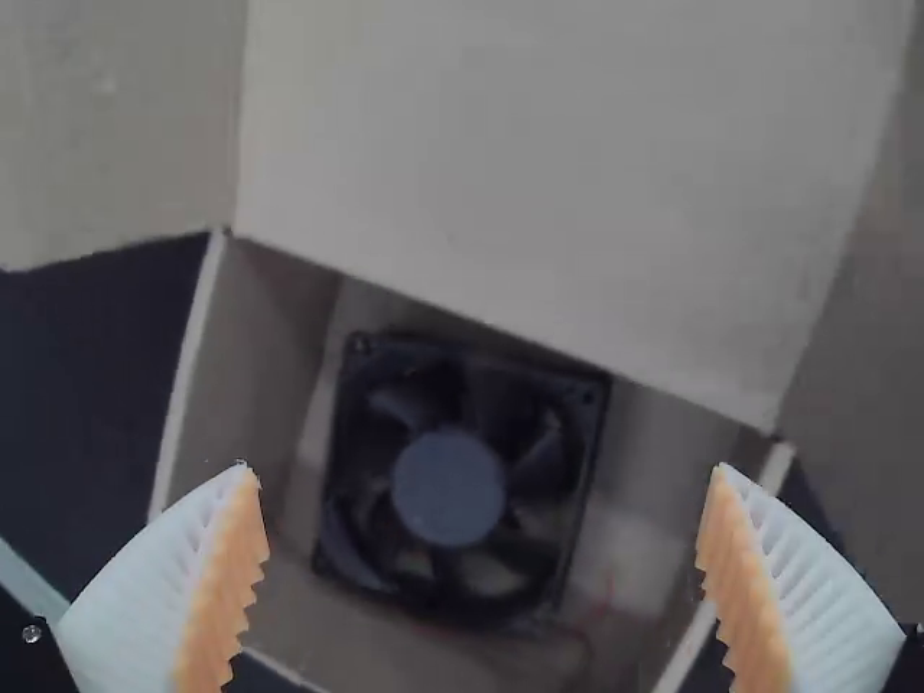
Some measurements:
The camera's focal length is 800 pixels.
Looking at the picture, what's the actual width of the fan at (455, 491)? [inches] 3.6 inches
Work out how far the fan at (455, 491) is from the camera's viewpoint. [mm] 273 millimeters
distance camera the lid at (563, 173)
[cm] 17.9 centimeters
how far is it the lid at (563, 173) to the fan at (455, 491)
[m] 0.131 meters
